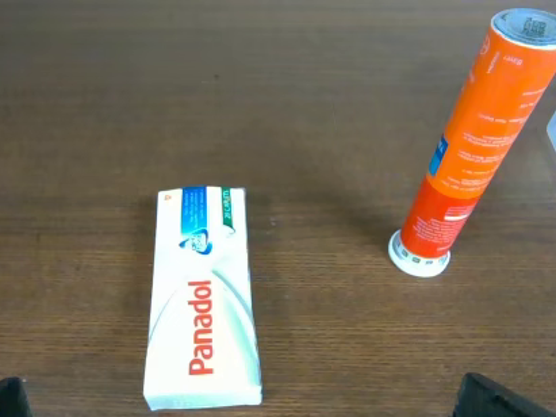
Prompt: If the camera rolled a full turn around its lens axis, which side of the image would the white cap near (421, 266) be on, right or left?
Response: Right

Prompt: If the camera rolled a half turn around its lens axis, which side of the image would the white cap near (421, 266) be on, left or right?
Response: Left

